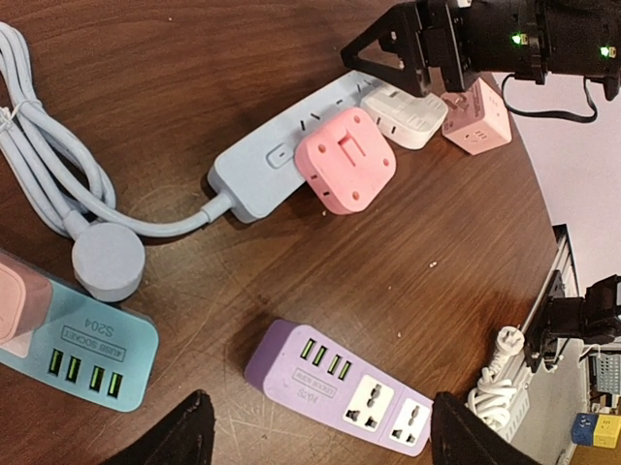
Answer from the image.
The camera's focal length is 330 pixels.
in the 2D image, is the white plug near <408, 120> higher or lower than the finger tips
higher
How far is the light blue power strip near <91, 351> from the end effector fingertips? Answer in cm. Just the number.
11.0
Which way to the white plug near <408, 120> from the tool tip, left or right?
right
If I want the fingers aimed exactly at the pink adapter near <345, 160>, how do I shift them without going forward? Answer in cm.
right 1.4, up 5.2
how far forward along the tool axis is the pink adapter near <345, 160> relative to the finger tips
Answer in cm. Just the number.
13.7
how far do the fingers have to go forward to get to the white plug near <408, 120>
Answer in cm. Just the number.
15.6
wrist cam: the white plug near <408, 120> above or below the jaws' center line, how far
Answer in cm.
up 7.7
